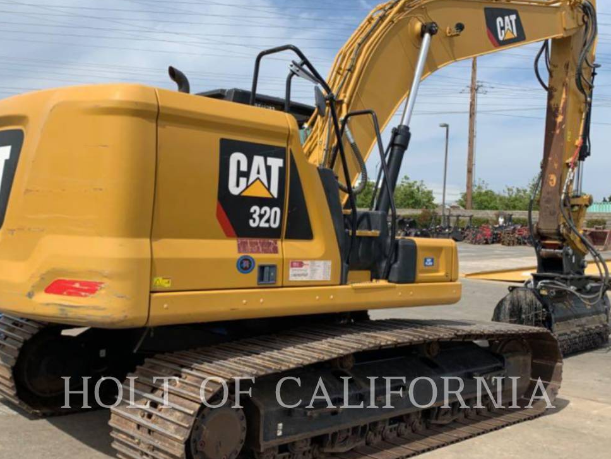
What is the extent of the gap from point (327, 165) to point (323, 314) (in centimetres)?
106

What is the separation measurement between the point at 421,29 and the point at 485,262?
18.1 metres

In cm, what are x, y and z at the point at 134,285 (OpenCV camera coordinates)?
(-86, 28, 369)

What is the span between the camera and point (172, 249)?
3.90m

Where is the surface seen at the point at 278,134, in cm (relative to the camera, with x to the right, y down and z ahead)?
(-17, -57, 443)

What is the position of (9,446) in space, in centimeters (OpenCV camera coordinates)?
(-199, 145, 494)

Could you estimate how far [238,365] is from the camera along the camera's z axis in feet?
13.4

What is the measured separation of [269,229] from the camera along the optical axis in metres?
4.38

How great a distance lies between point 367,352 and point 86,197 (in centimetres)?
241

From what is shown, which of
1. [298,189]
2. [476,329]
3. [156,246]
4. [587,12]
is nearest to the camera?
[156,246]

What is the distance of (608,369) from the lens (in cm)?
810

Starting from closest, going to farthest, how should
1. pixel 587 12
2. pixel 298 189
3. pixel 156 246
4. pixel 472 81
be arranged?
1. pixel 156 246
2. pixel 298 189
3. pixel 587 12
4. pixel 472 81

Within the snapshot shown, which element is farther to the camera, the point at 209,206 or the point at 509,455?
the point at 509,455

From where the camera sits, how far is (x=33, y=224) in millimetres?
3947

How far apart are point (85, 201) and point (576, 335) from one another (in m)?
6.84

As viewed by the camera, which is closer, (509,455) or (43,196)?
(43,196)

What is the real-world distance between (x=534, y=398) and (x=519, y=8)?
4.09 m

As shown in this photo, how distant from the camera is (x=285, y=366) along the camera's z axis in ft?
13.5

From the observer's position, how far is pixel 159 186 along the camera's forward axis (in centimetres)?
386

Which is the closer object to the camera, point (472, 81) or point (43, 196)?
point (43, 196)

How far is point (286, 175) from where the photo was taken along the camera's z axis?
4466 millimetres

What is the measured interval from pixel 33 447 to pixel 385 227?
2.83 metres

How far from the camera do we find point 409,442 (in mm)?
5228
